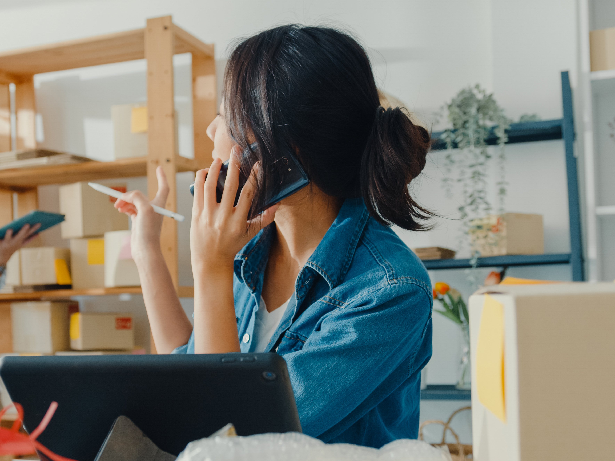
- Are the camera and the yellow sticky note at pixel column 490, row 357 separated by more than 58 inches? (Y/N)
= N
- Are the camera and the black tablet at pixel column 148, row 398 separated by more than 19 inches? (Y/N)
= Y
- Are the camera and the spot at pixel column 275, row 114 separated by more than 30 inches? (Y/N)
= Y
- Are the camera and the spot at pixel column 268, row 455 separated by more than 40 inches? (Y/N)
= N
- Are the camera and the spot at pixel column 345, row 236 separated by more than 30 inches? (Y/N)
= Y
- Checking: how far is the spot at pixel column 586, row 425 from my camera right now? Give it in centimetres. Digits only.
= 55.7
